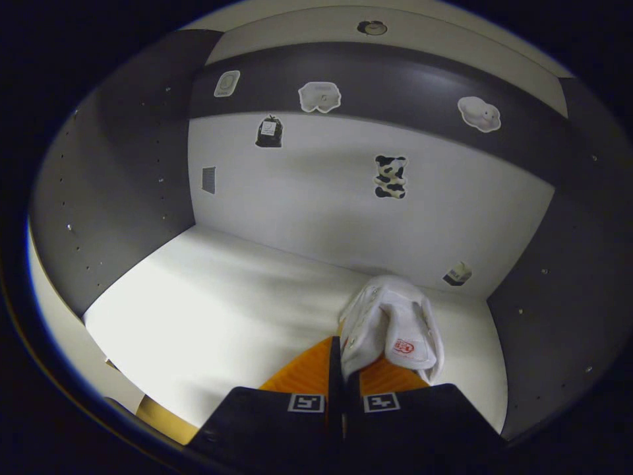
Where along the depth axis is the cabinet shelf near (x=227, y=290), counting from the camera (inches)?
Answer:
Approximately 8.6 inches
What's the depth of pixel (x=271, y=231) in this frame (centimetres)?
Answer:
Approximately 27.6 centimetres
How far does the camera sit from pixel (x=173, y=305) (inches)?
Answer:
Approximately 7.2 inches
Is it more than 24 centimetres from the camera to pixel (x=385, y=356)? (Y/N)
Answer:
N
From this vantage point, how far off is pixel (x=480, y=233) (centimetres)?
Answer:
Approximately 18.0 centimetres
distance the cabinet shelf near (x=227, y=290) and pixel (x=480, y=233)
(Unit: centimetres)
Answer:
Approximately 29.5 centimetres
